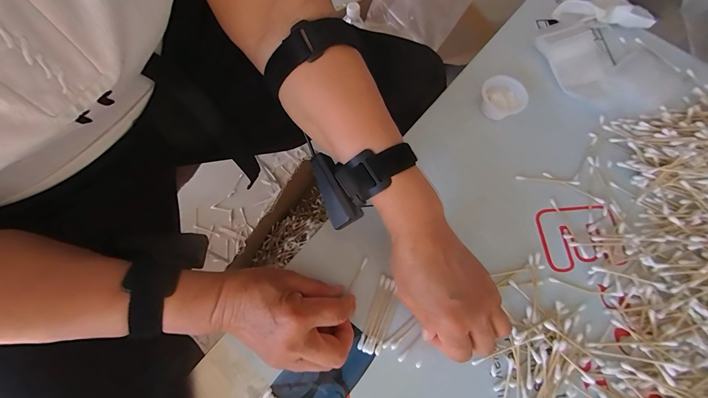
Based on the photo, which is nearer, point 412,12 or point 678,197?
point 678,197

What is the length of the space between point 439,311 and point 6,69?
28.4 cm

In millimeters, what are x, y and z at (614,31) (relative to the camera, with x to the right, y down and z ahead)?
(363, -235, 440)

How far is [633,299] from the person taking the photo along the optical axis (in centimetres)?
32.3

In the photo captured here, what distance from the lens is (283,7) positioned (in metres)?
0.22

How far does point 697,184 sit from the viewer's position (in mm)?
348

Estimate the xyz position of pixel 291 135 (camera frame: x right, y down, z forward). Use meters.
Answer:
(-0.085, -0.087, 0.429)

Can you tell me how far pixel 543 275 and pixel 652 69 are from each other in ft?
1.13

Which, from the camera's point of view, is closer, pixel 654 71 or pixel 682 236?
pixel 682 236

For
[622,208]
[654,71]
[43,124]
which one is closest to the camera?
[43,124]

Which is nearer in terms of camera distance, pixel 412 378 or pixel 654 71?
pixel 412 378

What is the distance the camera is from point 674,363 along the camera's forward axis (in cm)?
28.7

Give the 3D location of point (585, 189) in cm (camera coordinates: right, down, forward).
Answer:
(26.8, -1.2, 36.4)

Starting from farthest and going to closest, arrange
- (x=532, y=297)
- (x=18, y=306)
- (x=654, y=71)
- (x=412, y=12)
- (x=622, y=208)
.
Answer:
(x=412, y=12), (x=654, y=71), (x=622, y=208), (x=532, y=297), (x=18, y=306)

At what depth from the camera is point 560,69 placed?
0.41m

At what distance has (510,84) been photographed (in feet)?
1.24

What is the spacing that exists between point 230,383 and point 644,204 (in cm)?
48.0

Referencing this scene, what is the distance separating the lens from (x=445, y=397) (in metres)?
0.29

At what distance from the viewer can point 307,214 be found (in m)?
0.77

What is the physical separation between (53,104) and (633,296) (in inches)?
19.45

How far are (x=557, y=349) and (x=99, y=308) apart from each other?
38.4 centimetres

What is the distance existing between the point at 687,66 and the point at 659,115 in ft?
0.38

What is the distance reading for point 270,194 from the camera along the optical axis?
82.2 cm
